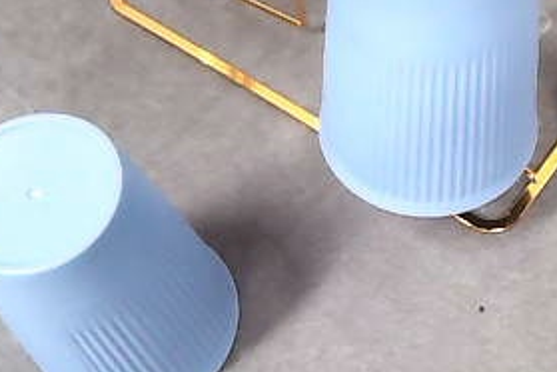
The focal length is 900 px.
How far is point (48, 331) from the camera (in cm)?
28.7
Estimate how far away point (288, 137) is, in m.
0.398
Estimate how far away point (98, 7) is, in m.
0.440
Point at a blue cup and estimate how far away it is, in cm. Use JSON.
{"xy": [74, 247], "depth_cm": 26.0}
